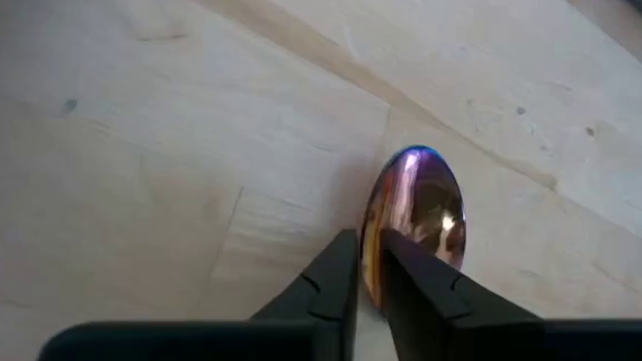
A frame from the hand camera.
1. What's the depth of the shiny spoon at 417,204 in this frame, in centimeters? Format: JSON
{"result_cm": 12}
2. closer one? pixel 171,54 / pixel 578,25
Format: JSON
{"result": "pixel 171,54"}
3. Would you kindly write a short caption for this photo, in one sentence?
A shiny, rounded metallic object with iridescent colours sits between the dark jaws of a gripper.
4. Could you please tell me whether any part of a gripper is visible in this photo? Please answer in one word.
Yes
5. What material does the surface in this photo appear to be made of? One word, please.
Wood
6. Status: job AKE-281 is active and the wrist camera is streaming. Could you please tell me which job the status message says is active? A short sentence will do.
The active job is AKE-281.
